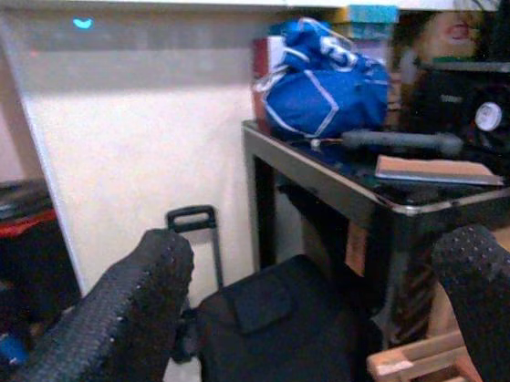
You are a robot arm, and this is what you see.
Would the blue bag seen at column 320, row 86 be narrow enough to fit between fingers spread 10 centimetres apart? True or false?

False.

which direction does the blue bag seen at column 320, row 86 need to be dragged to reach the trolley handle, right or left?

left

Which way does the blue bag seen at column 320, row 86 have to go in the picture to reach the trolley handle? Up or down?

down

